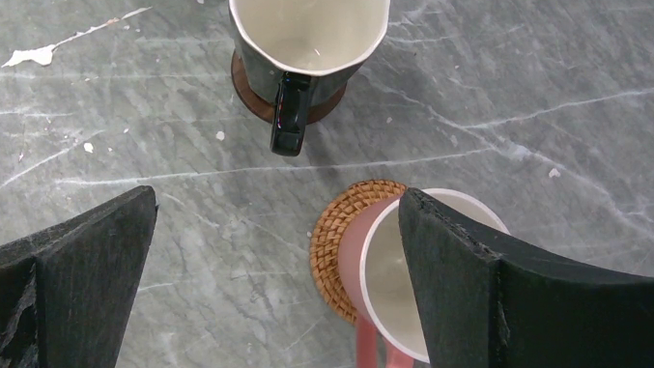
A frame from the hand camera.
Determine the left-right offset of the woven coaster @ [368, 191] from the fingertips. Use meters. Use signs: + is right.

0.062

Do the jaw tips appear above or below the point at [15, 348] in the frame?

above

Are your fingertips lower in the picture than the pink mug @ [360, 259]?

no

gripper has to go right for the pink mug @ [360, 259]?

yes

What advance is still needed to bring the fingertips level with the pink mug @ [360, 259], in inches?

0.2

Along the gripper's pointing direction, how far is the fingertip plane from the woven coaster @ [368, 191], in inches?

3.7

